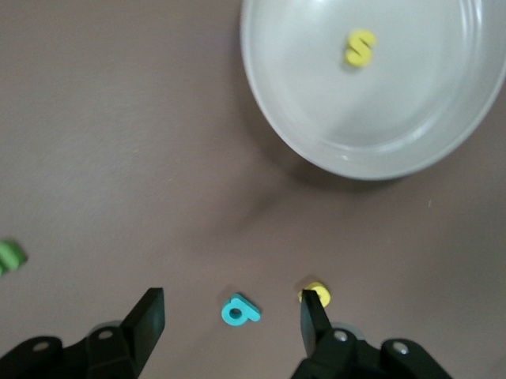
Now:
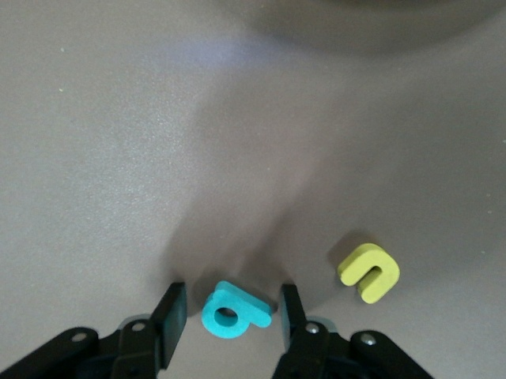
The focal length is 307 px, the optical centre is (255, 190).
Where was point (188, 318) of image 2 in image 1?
[211, 312]
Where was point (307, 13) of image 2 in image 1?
[307, 167]
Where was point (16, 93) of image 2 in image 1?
[142, 177]
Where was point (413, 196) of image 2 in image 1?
[342, 261]
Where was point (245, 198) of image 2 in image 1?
[257, 251]
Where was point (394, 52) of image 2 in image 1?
[344, 192]
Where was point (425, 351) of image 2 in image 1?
hidden
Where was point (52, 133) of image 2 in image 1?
[157, 201]
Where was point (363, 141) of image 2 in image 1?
[322, 231]
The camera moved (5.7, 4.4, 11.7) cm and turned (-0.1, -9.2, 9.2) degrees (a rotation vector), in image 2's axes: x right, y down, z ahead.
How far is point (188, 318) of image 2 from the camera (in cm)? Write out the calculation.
Match in image 1: (211, 312)
Lens distortion: small
With the camera's turn undone = (211, 312) rotated by (0.1, 9.2, -9.2) degrees = (280, 312)
Disparity in x = 280 - 188 = 92 px
Pixels from centre = 280 - 255 = 25 px
Depth = (focal length · move right - pixels from centre · move ahead) / disparity = (307 · 5.7 - 25 · 11.7) / 92 = (1749.9 - 292.5) / 92 = 1457.4 / 92 = 15.8 cm
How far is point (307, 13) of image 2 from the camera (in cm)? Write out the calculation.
Match in image 1: (307, 167)
Lens distortion: small
With the camera's turn undone = (307, 167) rotated by (0.1, 9.2, -9.2) degrees = (355, 153)
Disparity in y = 153 - 13 = 140 px
Pixels from centre = 153 - 190 = -37 px
Depth = (focal length · move down - pixels from centre · move ahead) / disparity = (307 · 4.4 - (-37) · 11.7) / 140 = (1350.8 - (-432.9)) / 140 = 1783.7 / 140 = 12.7 cm
